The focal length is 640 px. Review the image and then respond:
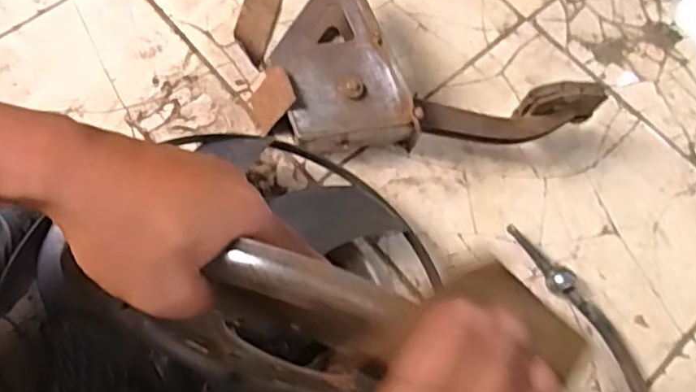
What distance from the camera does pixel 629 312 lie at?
79.5 centimetres

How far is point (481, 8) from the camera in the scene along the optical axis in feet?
2.96

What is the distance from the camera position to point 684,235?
83.7 cm

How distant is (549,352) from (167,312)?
0.17 meters

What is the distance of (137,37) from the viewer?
777 millimetres

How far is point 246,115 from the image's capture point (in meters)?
0.79

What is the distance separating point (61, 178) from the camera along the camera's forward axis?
0.24 meters

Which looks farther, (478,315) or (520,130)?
(520,130)

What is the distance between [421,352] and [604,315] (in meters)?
0.57

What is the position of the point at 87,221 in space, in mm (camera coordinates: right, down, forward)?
(-107, 11, 249)

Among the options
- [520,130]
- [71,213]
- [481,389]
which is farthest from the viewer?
[520,130]

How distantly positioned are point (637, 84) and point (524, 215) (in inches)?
10.08

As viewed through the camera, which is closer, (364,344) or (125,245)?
(125,245)

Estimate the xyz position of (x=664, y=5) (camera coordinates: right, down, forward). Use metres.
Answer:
(0.435, -0.269, 0.956)

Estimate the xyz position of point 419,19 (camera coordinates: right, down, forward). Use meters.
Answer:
(0.094, -0.241, 0.878)

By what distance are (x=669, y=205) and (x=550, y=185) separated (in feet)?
0.47

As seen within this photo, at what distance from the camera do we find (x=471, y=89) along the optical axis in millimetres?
856

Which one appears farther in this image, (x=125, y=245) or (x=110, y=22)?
(x=110, y=22)

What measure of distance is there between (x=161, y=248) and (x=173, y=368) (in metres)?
0.32

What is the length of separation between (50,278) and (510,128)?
53.9 centimetres

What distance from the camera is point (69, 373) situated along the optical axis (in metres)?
0.52

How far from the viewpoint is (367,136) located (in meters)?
0.76

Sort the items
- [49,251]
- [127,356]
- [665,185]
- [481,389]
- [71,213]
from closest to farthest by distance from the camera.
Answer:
[71,213], [481,389], [127,356], [49,251], [665,185]
